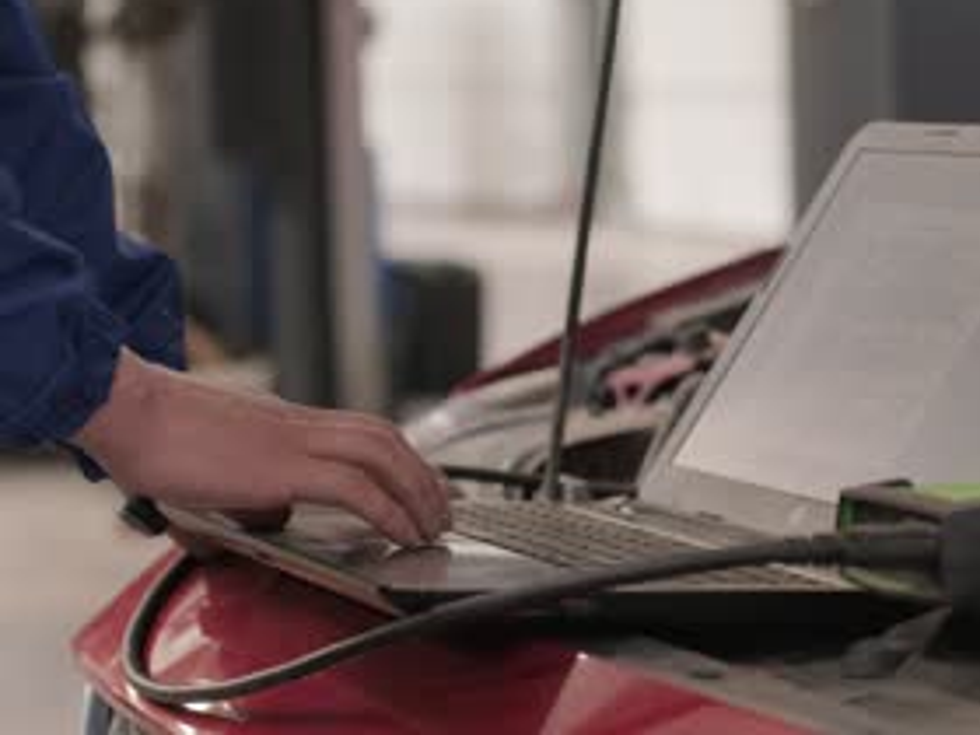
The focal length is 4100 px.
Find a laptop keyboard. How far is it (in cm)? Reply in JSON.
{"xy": [600, 544], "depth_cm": 175.2}
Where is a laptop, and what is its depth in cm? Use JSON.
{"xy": [841, 365], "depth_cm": 185.2}
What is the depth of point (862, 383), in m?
1.831
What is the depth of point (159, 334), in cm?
202.6
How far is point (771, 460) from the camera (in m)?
1.849
